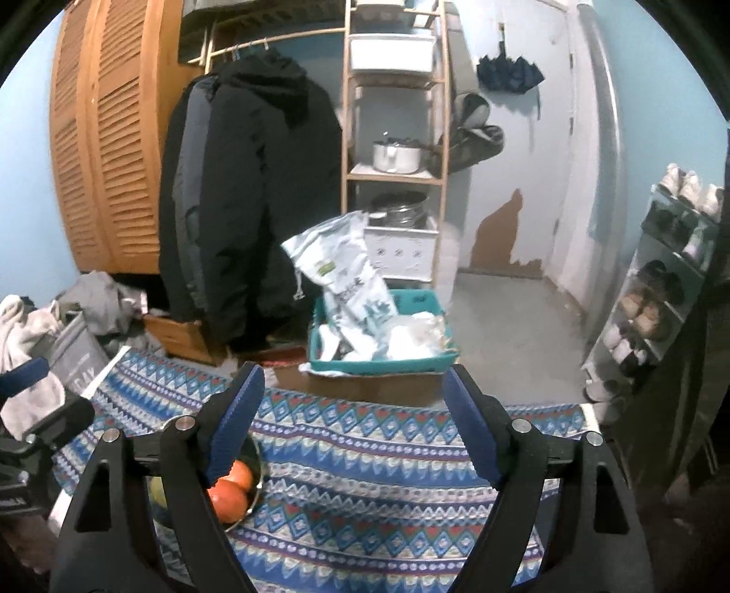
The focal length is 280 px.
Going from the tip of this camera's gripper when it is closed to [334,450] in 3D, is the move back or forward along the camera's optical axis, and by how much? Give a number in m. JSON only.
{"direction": "forward", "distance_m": 0.276}

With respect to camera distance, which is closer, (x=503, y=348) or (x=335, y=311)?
(x=335, y=311)

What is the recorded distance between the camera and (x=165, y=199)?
1.958 ft

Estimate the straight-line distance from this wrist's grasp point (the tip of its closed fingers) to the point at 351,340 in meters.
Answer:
0.552

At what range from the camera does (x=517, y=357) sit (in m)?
1.069

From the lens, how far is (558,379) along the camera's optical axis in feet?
3.066

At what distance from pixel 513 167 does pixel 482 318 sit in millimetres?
894

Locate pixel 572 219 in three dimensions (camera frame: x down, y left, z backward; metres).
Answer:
(-0.470, -1.358, -1.303)

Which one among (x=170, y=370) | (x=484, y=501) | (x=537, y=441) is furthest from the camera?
(x=170, y=370)

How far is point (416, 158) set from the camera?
753 millimetres

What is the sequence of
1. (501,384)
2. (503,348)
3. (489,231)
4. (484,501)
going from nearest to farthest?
(484,501)
(501,384)
(503,348)
(489,231)

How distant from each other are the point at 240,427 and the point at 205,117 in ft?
2.399

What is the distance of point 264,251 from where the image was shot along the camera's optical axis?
2.254 feet

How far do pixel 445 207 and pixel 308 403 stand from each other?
90.3cm

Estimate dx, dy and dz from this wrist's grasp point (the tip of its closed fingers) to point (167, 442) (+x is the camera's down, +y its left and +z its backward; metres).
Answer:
(0.007, 0.056, 0.068)

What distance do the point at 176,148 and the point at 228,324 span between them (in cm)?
49.8

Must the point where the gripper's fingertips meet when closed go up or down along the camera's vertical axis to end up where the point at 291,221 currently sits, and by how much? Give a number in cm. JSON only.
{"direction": "up", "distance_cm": 21.6}

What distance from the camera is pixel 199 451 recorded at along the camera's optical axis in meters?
0.063

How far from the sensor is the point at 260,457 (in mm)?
362

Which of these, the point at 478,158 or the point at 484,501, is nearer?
the point at 484,501

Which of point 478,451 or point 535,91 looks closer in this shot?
point 478,451

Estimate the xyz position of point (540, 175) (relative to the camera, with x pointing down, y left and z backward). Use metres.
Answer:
(-0.711, -1.117, -1.293)

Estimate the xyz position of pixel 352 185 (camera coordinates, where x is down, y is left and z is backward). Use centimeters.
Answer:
(-40.5, 0.2, -98.9)

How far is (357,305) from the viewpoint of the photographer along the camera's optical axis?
669 mm

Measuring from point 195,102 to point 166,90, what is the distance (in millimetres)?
143

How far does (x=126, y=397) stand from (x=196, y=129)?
0.663 m

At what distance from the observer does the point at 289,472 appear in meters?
0.361
